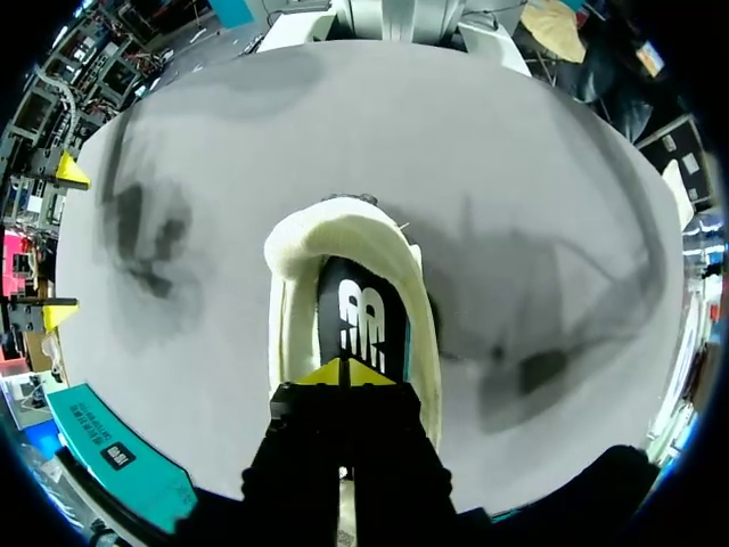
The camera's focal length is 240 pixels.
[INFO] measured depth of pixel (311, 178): 191mm
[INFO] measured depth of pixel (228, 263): 195mm
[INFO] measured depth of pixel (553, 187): 171mm
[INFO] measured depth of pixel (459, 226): 180mm
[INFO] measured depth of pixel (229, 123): 201mm
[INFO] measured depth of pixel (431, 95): 184mm
